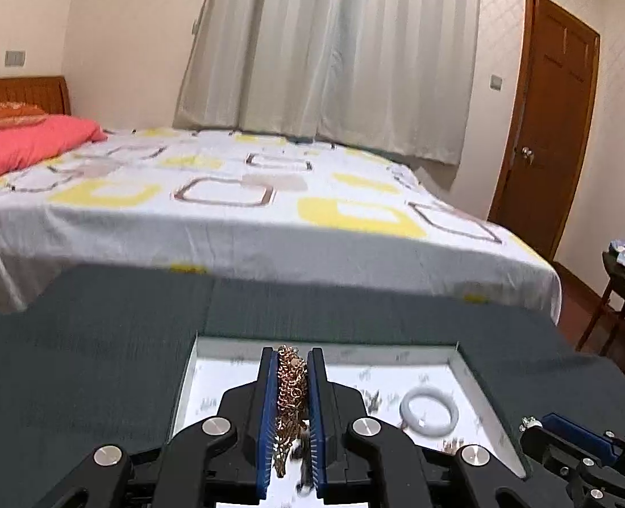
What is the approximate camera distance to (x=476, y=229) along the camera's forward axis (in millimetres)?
817

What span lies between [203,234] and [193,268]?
0.06 metres

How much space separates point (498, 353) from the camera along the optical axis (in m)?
0.46

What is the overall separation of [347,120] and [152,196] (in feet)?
4.58

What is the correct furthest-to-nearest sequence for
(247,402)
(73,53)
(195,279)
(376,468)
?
(73,53) → (195,279) → (247,402) → (376,468)

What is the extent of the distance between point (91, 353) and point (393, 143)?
184.7 cm

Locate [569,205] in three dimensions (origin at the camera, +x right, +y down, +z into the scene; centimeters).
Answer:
(201.5, -40.3, 219.3)

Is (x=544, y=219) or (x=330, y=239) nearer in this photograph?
(x=330, y=239)

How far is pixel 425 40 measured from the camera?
1654mm

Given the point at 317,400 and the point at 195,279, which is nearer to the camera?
the point at 317,400

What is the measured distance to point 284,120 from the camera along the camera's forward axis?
181.1 cm

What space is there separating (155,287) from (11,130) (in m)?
1.04

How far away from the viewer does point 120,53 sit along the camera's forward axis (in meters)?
1.60

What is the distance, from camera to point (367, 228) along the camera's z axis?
0.65 meters

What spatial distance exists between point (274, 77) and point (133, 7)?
101.0cm

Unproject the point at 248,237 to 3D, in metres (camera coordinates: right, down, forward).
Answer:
(-0.112, -0.029, 0.610)

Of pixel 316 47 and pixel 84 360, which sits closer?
pixel 84 360

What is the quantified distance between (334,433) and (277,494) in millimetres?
219

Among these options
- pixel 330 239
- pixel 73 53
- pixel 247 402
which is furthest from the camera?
pixel 73 53

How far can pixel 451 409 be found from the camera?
34.5 cm

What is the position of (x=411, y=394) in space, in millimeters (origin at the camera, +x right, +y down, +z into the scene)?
(114, 157, 362)

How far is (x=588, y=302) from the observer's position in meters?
2.06

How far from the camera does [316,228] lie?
62.1 cm
